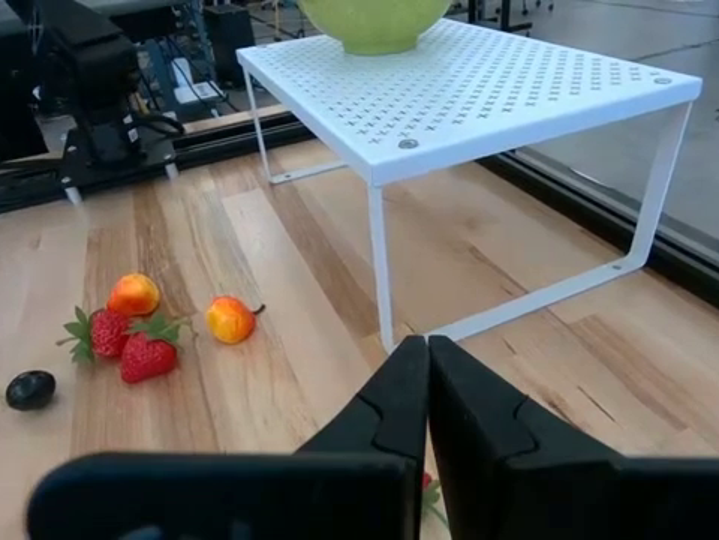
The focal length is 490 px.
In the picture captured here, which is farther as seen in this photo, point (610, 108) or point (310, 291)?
point (310, 291)

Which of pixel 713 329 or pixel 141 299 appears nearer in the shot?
pixel 713 329

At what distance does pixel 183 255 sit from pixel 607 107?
352mm

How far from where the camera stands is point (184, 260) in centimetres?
43.2

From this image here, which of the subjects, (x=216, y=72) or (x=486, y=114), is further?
(x=216, y=72)

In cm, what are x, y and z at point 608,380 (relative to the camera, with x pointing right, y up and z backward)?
(14.8, -6.5, -27.9)

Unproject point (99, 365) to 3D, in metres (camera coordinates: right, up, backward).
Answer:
(-0.176, -0.064, -0.335)

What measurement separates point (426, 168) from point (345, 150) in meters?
0.04

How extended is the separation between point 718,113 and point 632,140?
79.9 cm

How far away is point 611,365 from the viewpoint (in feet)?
0.94

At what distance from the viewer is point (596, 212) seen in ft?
1.31

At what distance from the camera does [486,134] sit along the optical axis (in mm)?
244

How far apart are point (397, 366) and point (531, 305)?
27.6cm

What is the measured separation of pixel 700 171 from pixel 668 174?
2.54 metres

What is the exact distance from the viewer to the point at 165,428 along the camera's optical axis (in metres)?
0.29

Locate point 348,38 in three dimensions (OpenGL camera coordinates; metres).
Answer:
(-0.009, 0.186, -0.389)

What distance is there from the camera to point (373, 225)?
0.26 m

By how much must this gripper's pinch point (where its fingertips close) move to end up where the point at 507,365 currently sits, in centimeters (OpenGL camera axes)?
(7.6, -4.1, -18.9)

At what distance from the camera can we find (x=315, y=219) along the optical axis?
0.47 metres

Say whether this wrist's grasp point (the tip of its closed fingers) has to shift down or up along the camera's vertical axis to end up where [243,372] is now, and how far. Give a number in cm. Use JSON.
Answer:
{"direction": "down", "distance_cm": 4.7}

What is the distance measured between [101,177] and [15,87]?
0.34m

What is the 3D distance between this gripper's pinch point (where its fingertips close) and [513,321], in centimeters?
23.8

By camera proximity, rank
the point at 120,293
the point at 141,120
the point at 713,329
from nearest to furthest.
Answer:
the point at 713,329 < the point at 120,293 < the point at 141,120

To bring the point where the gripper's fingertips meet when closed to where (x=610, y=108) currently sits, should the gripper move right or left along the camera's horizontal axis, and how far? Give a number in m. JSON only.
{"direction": "right", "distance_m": 0.127}

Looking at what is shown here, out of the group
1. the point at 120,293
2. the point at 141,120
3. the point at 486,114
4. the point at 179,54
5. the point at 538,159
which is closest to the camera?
the point at 486,114

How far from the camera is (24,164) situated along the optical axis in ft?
2.03

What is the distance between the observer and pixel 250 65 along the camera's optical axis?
0.42 metres
